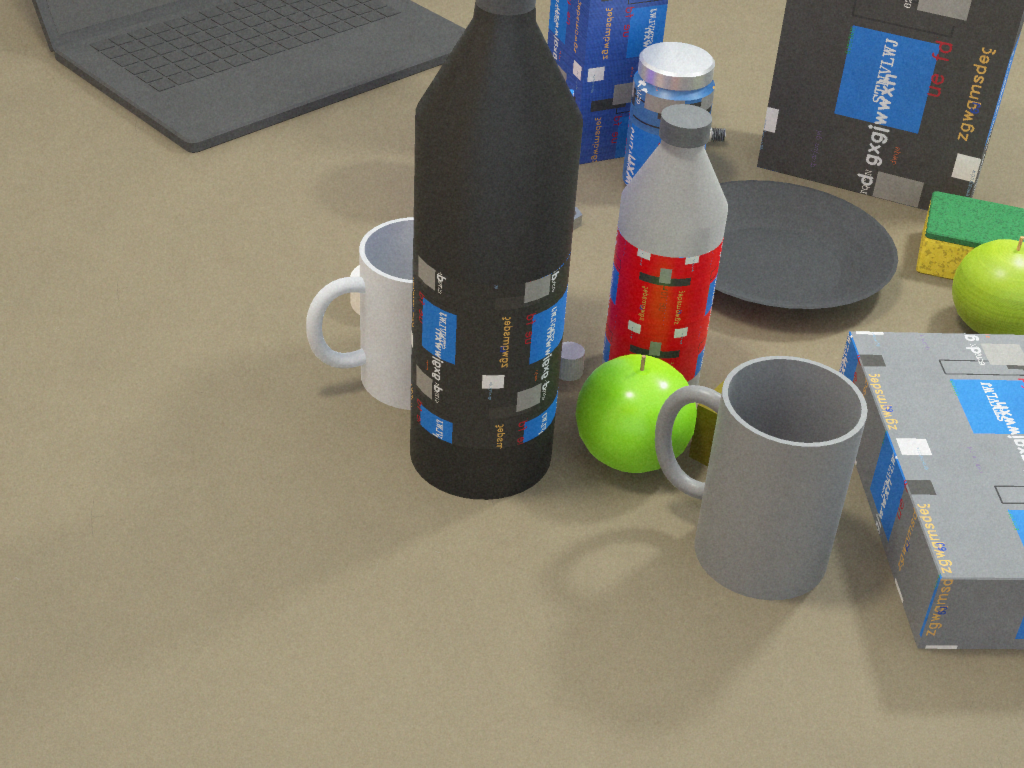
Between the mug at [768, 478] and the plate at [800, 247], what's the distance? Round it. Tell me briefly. Close to 15 in.
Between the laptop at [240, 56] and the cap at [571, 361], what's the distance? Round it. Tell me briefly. Close to 20 in.
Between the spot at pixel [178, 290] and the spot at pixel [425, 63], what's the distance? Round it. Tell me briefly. Close to 15 in.
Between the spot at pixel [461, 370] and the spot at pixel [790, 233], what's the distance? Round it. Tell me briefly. Close to 16 in.
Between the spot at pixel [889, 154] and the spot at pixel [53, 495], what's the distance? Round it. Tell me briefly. Close to 27 in.
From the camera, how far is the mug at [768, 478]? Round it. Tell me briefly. Maybe 31 in.
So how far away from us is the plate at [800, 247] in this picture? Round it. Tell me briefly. Estimated at 44 in.
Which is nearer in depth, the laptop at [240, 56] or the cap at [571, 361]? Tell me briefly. Looks like the cap.
